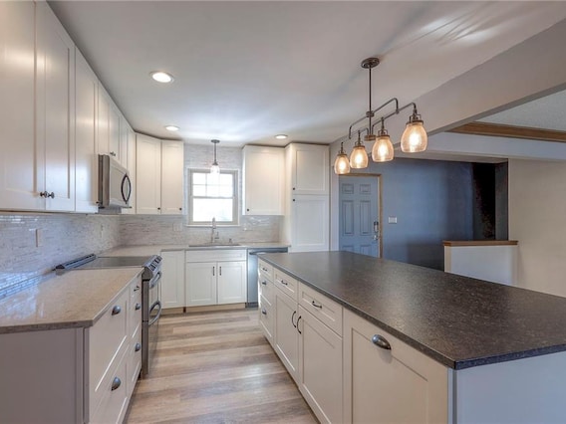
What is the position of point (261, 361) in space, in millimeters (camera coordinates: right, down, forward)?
(-196, 1330, 2446)

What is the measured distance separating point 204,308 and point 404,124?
3.27 metres

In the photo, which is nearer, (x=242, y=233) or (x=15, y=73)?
(x=15, y=73)

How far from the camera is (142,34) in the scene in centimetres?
155

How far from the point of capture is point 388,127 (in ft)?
9.77

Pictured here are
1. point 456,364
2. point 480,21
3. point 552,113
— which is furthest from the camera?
point 552,113

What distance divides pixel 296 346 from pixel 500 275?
159 inches

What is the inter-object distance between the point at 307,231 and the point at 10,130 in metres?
3.41

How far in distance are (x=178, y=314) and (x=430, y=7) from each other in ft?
12.7

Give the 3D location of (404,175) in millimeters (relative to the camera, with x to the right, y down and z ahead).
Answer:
(2214, -670, 5218)

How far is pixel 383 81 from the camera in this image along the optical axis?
7.09ft

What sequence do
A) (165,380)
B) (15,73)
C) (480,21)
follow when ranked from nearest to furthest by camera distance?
1. (15,73)
2. (480,21)
3. (165,380)

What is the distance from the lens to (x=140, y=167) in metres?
3.46

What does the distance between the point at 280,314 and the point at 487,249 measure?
3.69 meters

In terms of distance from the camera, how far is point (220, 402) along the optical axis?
1.91m

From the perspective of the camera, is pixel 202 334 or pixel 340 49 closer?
pixel 340 49

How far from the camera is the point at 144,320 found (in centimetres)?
216

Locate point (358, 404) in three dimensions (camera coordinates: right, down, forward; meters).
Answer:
(0.34, 0.89, 1.30)

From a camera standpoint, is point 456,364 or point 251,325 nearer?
point 456,364

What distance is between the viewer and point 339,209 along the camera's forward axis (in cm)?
467

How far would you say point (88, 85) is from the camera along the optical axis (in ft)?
5.89

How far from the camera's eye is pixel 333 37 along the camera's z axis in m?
1.62

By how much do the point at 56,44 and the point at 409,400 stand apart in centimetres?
227
